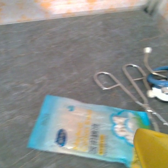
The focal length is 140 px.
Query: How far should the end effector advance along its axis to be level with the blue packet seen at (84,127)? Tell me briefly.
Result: Around 9.0 cm to go.
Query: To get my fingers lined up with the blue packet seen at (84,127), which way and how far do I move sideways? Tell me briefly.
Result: 3.0 cm to the right, approximately.
